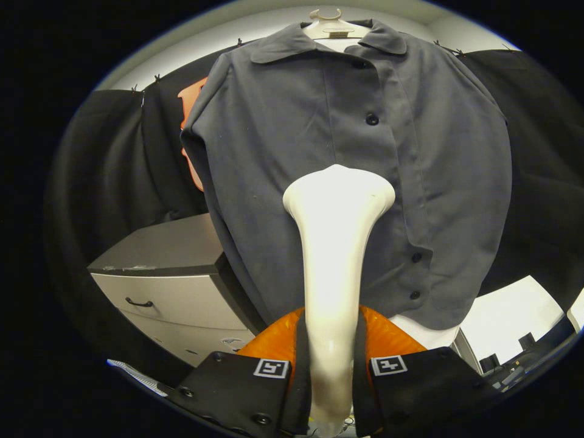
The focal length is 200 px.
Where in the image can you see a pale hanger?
(328,24)

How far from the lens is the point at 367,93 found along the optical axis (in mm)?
183

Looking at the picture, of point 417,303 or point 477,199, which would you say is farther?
point 417,303

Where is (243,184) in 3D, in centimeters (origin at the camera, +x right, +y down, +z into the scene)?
(-5.6, -4.5, 22.0)

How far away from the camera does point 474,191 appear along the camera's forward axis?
18.5 cm

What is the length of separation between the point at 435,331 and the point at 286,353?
369 millimetres

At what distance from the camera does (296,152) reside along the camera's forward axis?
21.6cm

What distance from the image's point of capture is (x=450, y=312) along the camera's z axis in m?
0.227

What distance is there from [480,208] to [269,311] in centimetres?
35.9

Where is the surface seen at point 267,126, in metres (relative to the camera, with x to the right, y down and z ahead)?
(-0.034, -0.123, 0.210)

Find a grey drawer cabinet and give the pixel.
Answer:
(161, 274)

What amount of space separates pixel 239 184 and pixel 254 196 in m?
0.023

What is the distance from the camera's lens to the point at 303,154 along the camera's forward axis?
0.708ft

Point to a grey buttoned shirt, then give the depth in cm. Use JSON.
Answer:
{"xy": [301, 140], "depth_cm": 21.2}

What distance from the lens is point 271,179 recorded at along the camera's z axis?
22.4cm

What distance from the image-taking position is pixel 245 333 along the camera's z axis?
0.307 metres

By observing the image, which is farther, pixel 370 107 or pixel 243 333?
pixel 243 333

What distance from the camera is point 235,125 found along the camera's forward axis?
20.7 cm

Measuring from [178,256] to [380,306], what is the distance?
13.37 inches

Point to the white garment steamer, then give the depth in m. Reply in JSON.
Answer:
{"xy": [334, 243], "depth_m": 0.128}
